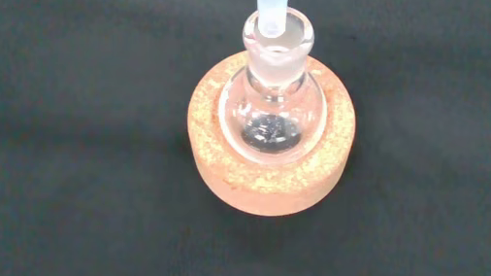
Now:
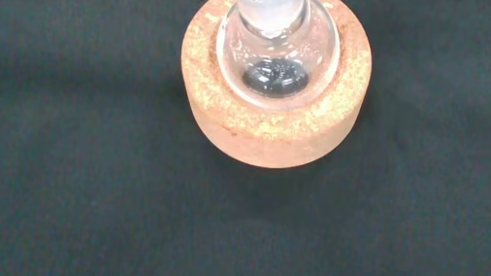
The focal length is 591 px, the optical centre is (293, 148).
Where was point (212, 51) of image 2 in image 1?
[215, 114]
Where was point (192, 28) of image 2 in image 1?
[197, 93]
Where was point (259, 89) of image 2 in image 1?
[256, 146]
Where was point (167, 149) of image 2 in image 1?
[174, 199]
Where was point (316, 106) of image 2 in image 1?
[306, 162]
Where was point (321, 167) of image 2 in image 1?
[311, 215]
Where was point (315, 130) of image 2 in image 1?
[305, 184]
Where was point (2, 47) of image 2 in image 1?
[28, 109]
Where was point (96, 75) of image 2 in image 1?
[112, 133]
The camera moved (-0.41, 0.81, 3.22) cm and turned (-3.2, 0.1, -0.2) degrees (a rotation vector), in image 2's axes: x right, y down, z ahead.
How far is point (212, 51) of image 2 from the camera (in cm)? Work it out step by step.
Same point in image 1: (215, 114)
Lens distortion: small
Corrected for the turn = (215, 114) rotated by (3.2, -0.1, 0.2) degrees = (214, 80)
Shift in y = 80 - 51 = 29 px
Pixels from centre = 80 - 148 = -68 px
Depth = (focal length * move down - pixels from centre * move ahead) / shift = (591 * 0.81 - (-68) * 3.22) / 29 = (478.71 - (-218.96)) / 29 = 697.67 / 29 = 24.1 cm
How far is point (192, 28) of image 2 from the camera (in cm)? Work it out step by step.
Same point in image 1: (197, 93)
Lens distortion: small
Corrected for the turn = (197, 93) rotated by (3.2, -0.1, 0.2) degrees = (196, 59)
Shift in y = 59 - 28 = 31 px
Pixels from centre = 59 - 148 = -89 px
Depth = (focal length * move down - pixels from centre * move ahead) / shift = (591 * 0.81 - (-89) * 3.22) / 31 = (478.71 - (-286.58)) / 31 = 765.29 / 31 = 24.7 cm
